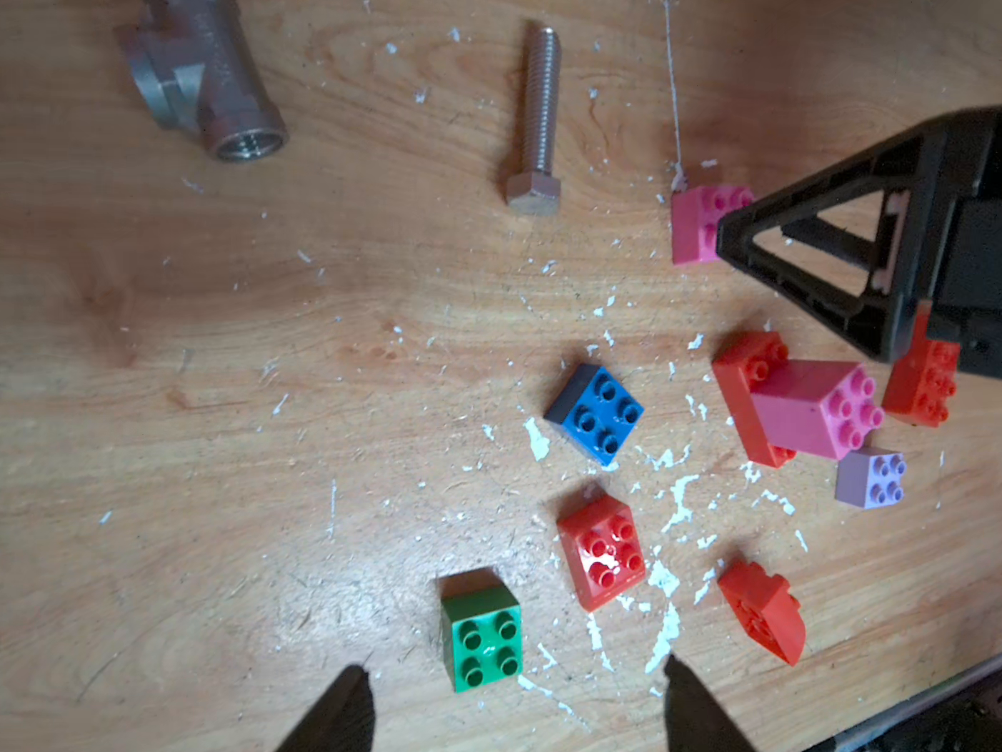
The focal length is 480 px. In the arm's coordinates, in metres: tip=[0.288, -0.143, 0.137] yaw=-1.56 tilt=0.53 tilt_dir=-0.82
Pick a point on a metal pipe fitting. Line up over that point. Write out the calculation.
Metal pipe fitting: pixel (204, 80)
Where the gripper would land: (398, 510)
Gap right in the picture ≈ -0.058 m
Gap up in the picture ≈ 0.138 m
Picture right, in the arm's axes = (cos(yaw), sin(yaw)) = (cos(-1.56), sin(-1.56)) = (0.011, -1.000)
Picture up, in the arm's axes = (-sin(yaw), cos(yaw)) = (1.000, 0.011)
Move = gap right × picture right + gap up × picture up = -0.058 × (0.011, -1.000) + 0.138 × (1.000, 0.011) = (0.137, 0.060) m
Target = tip + move = (0.288, -0.143) + (0.137, 0.060) = (0.425, -0.083) m
Length of the move = √(0.137² + 0.060²) = 0.150 m
Already lined up (within 0.02 m)? 0.150 ≥ 0.02, so no
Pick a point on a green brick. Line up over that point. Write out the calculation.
Green brick: pixel (483, 637)
Where the gripper would land: (398, 510)
Gap right in the picture ≈ 0.029 m
Gap up in the picture ≈ -0.050 m
Picture right, in the arm's axes = (cos(yaw), sin(yaw)) = (cos(-1.56), sin(-1.56)) = (0.011, -1.000)
Picture up, in the arm's axes = (-sin(yaw), cos(yaw)) = (1.000, 0.011)
Move = gap right × picture right + gap up × picture up = 0.029 × (0.011, -1.000) + (-0.050) × (1.000, 0.011) = (-0.050, -0.030) m
Target = tip + move = (0.288, -0.143) + (-0.050, -0.030) = (0.238, -0.173) m
Length of the move = √((-0.050)² + (-0.030)²) = 0.058 m
Already lined up (within 0.02 m)? 0.058 ≥ 0.02, so no
